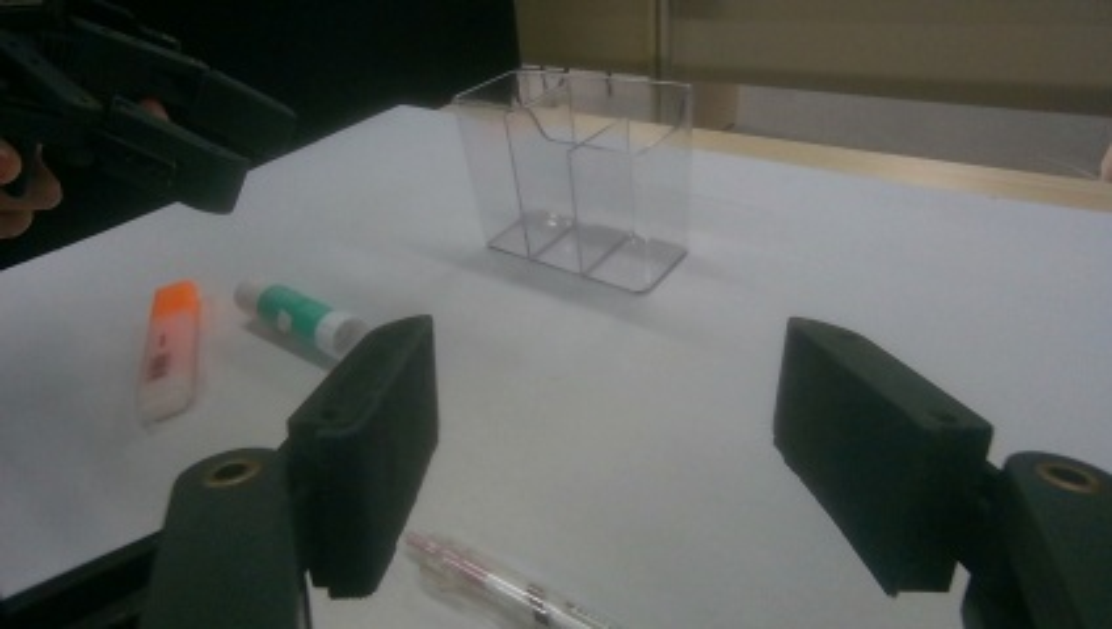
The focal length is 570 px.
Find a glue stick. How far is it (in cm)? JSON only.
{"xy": [295, 315], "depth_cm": 31.2}
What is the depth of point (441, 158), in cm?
53.4
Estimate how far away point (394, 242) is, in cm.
41.4
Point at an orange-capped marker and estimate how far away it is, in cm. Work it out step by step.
Location: (169, 347)
Edge pixels: (145, 349), (197, 353)
Size in the image = √((197 − 145)² + (353 − 349)²) = 52 px
Physical size ≈ 2.7 cm
Depth = focal length × physical size / size in the image = 570 × 2.7 / 52 = 29.6 cm
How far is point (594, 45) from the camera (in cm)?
186.6
